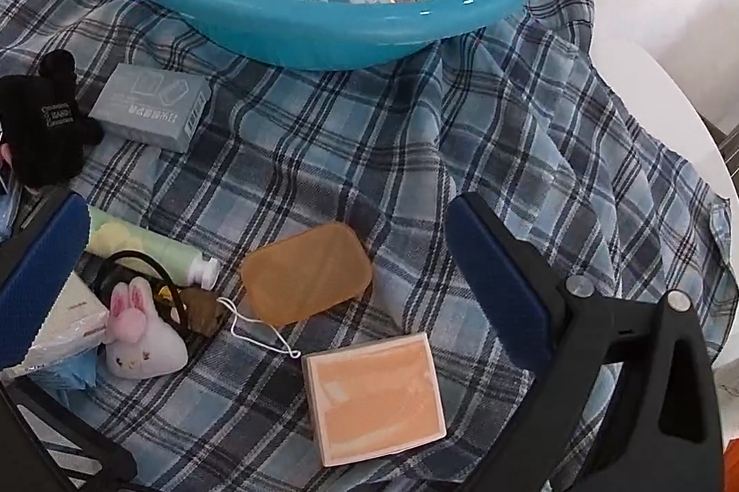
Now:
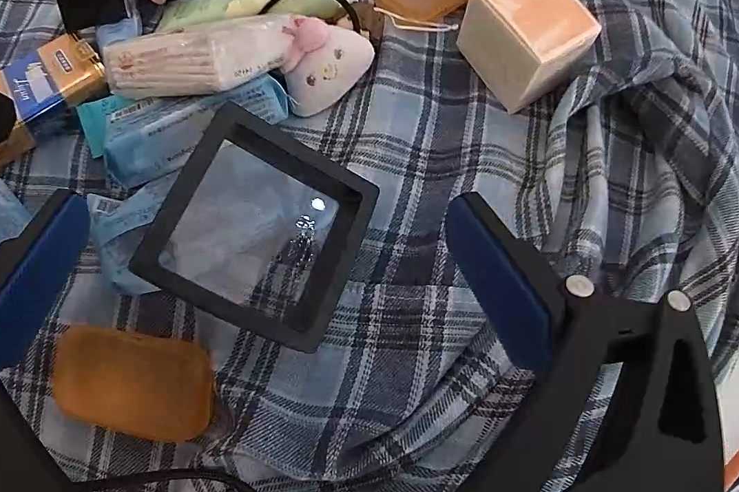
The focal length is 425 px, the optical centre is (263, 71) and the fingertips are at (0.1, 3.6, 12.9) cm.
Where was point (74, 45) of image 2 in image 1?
out of view
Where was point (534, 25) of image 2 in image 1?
[350, 425]
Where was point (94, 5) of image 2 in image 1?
out of view
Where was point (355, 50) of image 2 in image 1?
[164, 356]
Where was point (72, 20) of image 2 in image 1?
out of view
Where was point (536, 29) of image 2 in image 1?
[347, 431]
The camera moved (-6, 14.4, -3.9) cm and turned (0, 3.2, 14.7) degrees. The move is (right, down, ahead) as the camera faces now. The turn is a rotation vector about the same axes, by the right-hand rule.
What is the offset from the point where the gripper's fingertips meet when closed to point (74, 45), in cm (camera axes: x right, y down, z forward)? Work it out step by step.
Match in image 1: out of view, so can't triangulate
Depth by eye ~ 22.5 cm
Right of the camera ~ -10.8 cm
Down from the camera ~ -1.5 cm
From the fingertips = (right, down, depth) - fingertips = (-10.8, -1.5, 22.5) - (0.1, 3.6, 12.9) = (-10.9, -5.1, 9.6) cm
Between the fingers? no
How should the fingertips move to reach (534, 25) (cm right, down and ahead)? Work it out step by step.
Match in image 1: (350, 425)
Lens distortion: too large to triangulate
Depth by eye ~ 15.9 cm
Right of the camera ~ 12.0 cm
Down from the camera ~ -2.1 cm
From the fingertips = (right, down, depth) - fingertips = (12.0, -2.1, 15.9) - (0.1, 3.6, 12.9) = (11.9, -5.7, 3.0) cm
Between the fingers? no
